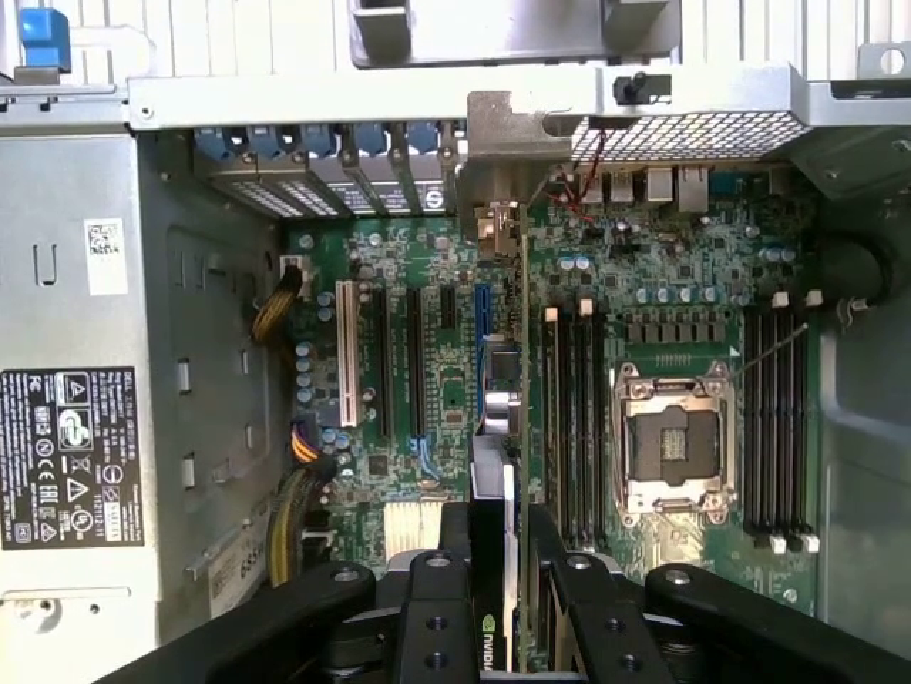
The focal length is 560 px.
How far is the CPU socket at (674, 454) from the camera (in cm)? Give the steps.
Actual size ~ 8.2 cm
Endpoints: (673, 378), (676, 511)
Apparent size = sqrt((676 - 673)**2 + (511 - 378)**2) = 133 px
Depth = focal length * actual size / apparent size = 560 * 8.2 / 133 = 34.5 cm
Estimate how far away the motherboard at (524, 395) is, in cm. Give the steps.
Actual size ~ 31.6 cm
Endpoints: (296, 398), (817, 392)
Apparent size = sqrt((817 - 296)**2 + (398 - 392)**2) = 521 px
Depth = focal length * actual size / apparent size = 560 * 31.6 / 521 = 34.0 cm
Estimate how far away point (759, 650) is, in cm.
8.7
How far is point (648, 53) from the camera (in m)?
0.349
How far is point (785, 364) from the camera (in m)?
0.341
